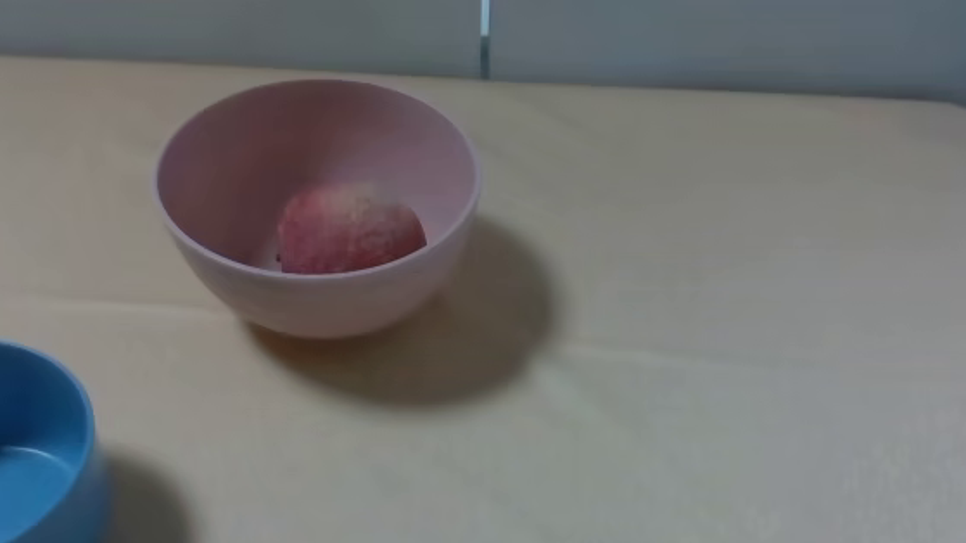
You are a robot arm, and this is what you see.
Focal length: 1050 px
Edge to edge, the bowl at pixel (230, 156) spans 0.148 meters.
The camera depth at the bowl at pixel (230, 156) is 0.529 meters.
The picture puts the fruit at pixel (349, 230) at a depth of 0.477 meters.
